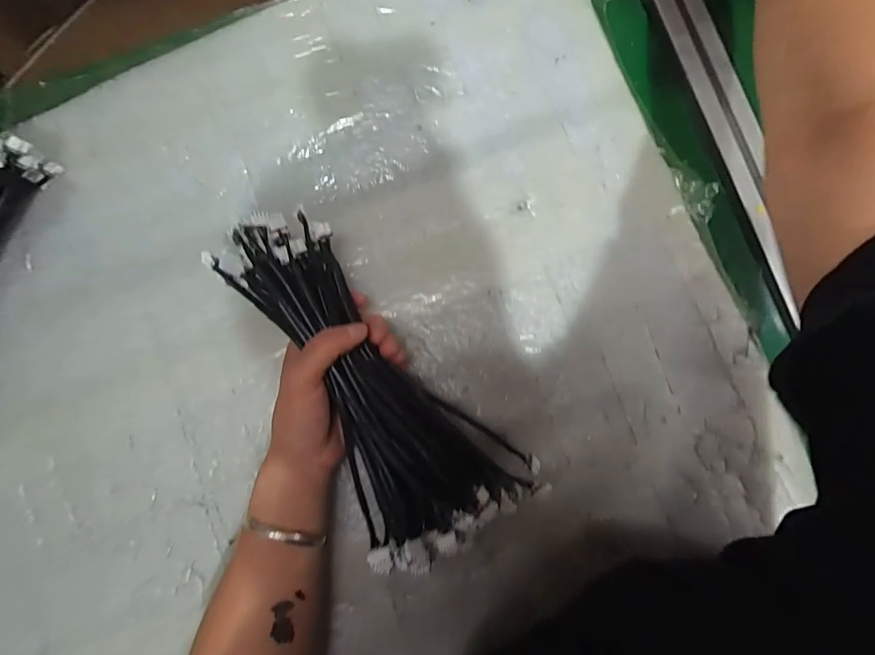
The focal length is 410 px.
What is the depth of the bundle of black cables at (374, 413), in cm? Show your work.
Opposite edges: (244, 223), (467, 541)
Actual span ≈ 26.8 cm
Span in the image = √((467 - 244)² + (541 - 223)²) = 388 px
Distance = focal length × actual span / span in the image = 410 × 26.8 / 388 = 28.3 cm
